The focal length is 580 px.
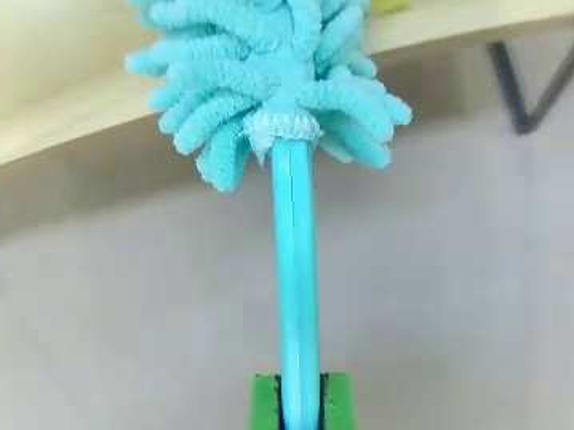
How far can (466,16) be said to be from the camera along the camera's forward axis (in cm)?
19.2

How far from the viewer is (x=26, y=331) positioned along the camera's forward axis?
408mm

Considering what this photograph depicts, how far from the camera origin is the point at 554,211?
1.069ft

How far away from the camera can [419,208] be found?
0.35 meters

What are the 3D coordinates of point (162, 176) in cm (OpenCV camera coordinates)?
(-8.6, -2.7, 39.6)

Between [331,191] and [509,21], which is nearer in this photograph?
[509,21]

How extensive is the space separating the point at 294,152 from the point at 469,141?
23.6 cm

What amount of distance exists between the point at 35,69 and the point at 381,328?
0.24 m

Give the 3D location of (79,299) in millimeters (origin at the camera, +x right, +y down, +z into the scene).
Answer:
(-149, 60, 399)

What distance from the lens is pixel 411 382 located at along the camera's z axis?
0.33m

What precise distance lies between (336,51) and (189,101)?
1.58 inches

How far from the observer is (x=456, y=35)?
193 millimetres

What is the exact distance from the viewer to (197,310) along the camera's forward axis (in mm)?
374

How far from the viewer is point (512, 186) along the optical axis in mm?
335

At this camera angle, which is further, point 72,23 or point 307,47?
point 72,23

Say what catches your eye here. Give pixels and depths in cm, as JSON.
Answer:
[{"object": "fluffy duster", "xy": [258, 21], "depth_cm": 14.4}]

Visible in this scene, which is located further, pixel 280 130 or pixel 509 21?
pixel 509 21

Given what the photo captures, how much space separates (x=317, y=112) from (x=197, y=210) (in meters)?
0.25
